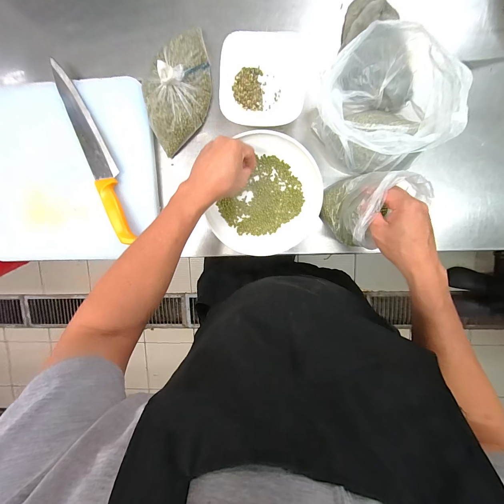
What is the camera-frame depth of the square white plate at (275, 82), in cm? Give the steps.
Edges: (262, 31), (262, 127)
True span across the line of sight ≈ 17.6 cm
Span in pixels = 127 - 31 = 96 px
Focal length ≈ 250 px
Distance = focal length · true span / span in pixels = 250 · 17.6 / 96 = 45.8 cm
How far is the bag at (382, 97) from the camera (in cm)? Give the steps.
Edges: (317, 97), (468, 97)
True span across the line of sight ≈ 24.7 cm
Span in pixels = 468 - 317 = 151 px
Distance = focal length · true span / span in pixels = 250 · 24.7 / 151 = 40.9 cm
